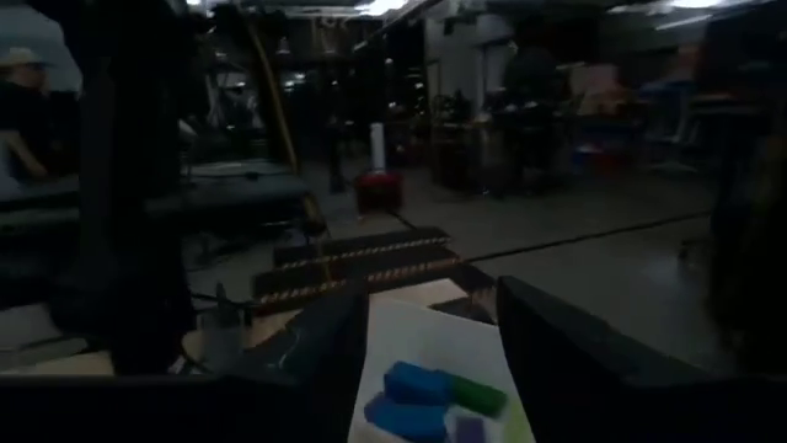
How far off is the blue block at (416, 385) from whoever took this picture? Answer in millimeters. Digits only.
371

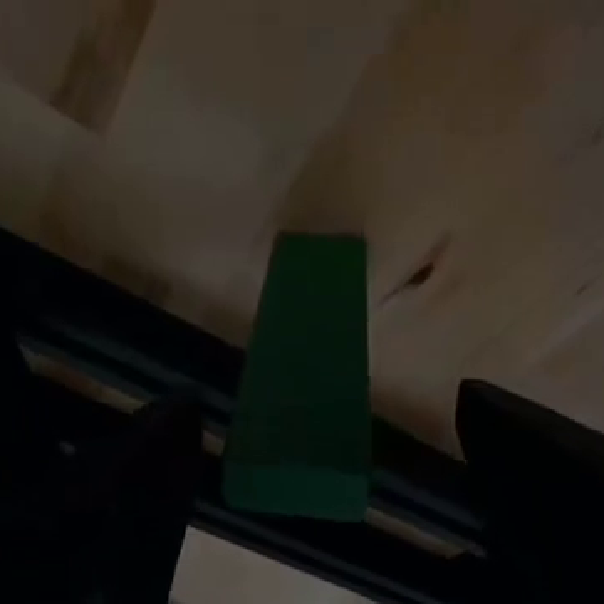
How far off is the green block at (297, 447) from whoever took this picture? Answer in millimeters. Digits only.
90

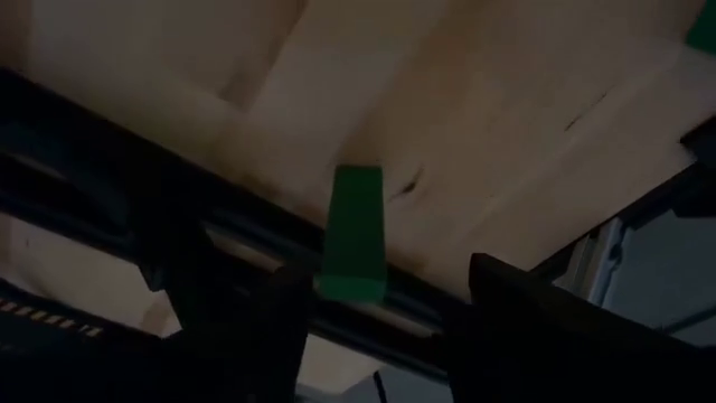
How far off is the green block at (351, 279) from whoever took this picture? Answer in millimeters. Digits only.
130

